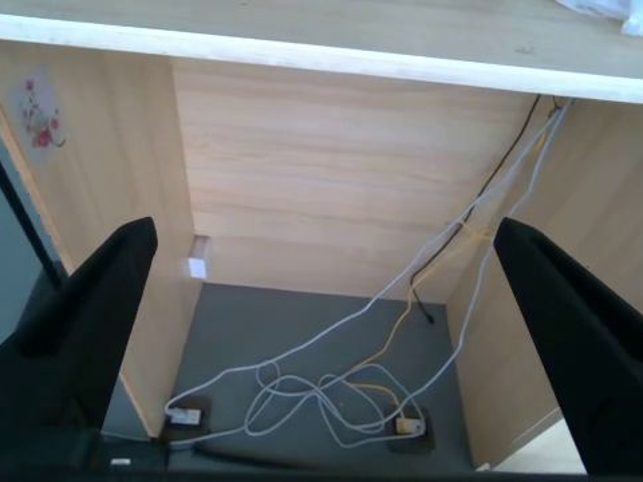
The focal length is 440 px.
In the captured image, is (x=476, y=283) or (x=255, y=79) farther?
(x=476, y=283)

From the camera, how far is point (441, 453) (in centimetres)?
114.1

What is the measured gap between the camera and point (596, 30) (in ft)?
1.28

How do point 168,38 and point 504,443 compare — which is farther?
point 504,443

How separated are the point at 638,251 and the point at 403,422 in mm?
701

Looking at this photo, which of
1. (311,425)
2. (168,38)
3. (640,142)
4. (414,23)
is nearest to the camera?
(168,38)

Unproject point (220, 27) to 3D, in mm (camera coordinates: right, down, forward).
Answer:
(-70, -146, 308)

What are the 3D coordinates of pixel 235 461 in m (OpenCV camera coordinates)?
(-0.211, 0.538, 1.075)

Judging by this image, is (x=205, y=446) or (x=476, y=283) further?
(x=476, y=283)

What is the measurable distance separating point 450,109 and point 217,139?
19.82 inches

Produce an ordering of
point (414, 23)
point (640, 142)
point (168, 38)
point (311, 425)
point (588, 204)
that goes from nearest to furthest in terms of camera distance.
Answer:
1. point (168, 38)
2. point (414, 23)
3. point (640, 142)
4. point (588, 204)
5. point (311, 425)

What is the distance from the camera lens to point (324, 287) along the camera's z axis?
1381 mm

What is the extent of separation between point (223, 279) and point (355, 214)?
18.75 inches

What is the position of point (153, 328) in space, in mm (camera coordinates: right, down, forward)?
(-356, 187, 929)

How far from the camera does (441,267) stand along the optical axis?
1.29 meters

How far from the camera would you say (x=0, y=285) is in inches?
49.87

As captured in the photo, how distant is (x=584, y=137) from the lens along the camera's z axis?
0.84m

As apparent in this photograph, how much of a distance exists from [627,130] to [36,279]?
1.50 meters

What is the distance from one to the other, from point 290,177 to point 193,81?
30.6cm

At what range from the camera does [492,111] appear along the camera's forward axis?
0.94 meters

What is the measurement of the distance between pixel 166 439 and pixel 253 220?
58.7 cm

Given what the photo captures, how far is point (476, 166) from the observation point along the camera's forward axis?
3.422 ft

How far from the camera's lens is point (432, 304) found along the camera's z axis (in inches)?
55.46
